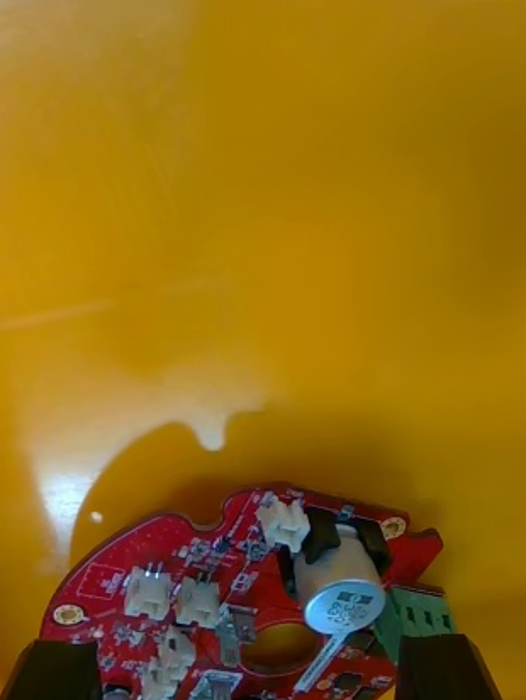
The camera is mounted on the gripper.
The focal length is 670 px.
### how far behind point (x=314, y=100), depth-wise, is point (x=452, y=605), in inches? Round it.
In this image, point (x=452, y=605) is behind point (x=314, y=100) by roughly 2 inches.

